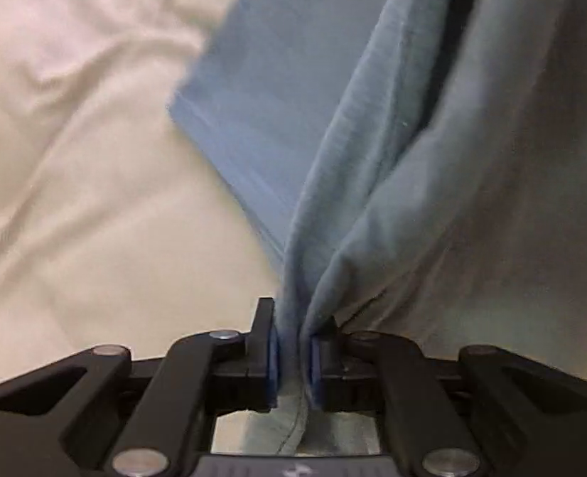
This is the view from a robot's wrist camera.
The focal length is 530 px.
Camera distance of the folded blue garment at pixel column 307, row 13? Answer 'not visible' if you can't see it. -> The estimated depth of the folded blue garment at pixel column 307, row 13 from the camera is 30 cm.
